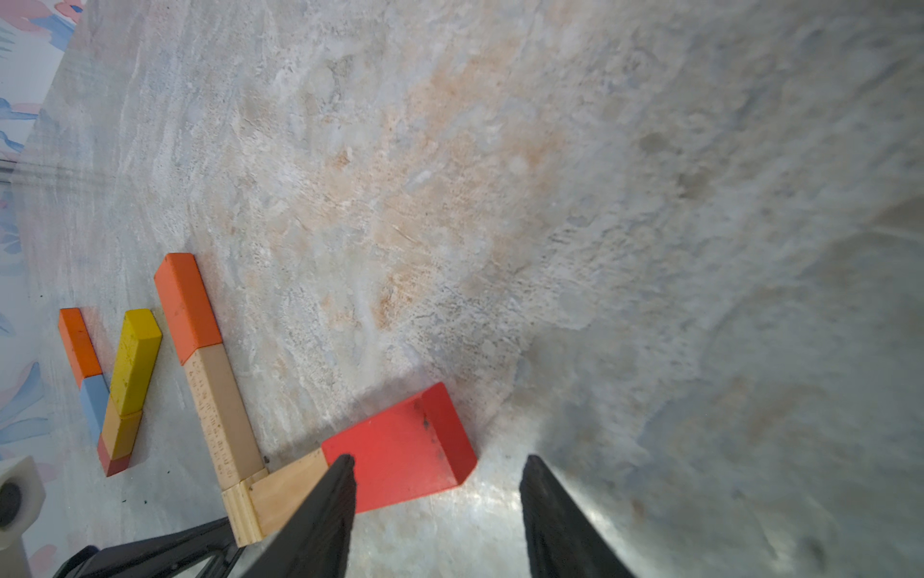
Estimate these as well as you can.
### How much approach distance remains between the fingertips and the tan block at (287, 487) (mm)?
~36 millimeters

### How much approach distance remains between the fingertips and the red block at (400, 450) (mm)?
~16 millimeters

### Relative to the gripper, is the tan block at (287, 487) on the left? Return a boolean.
True

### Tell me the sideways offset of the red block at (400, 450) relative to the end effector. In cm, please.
Left 1.5 centimeters

